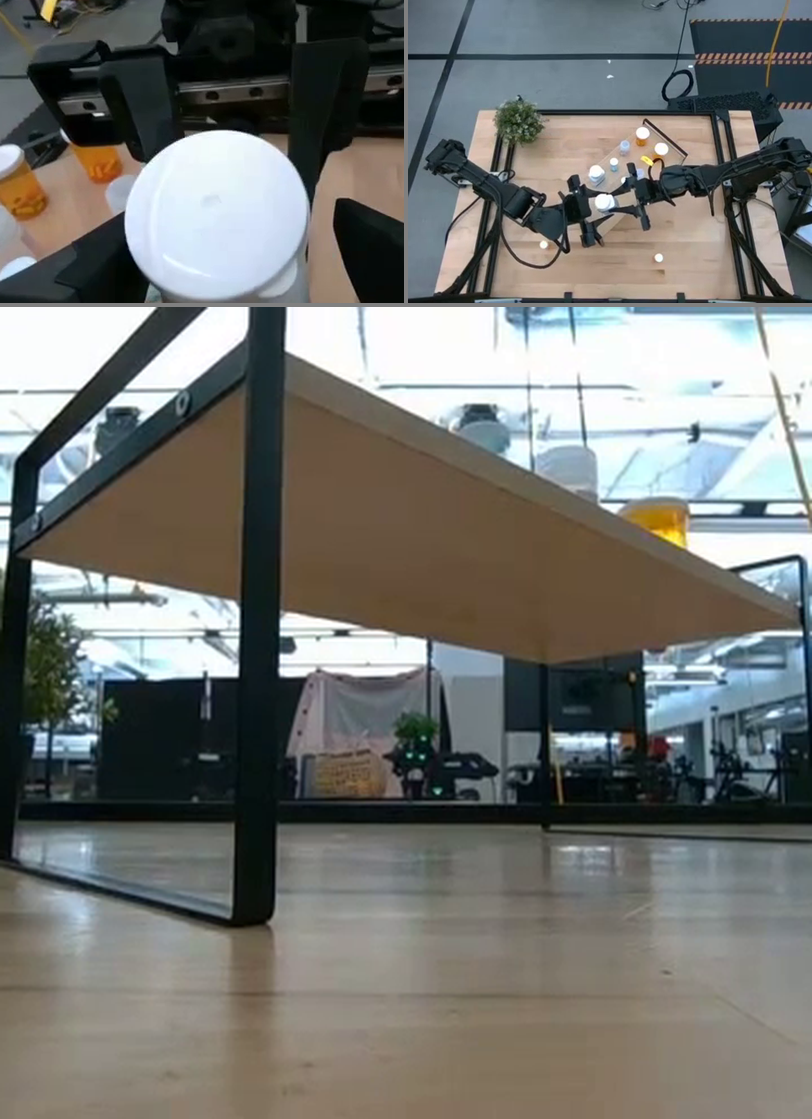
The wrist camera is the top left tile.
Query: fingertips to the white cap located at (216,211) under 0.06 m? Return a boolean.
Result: true
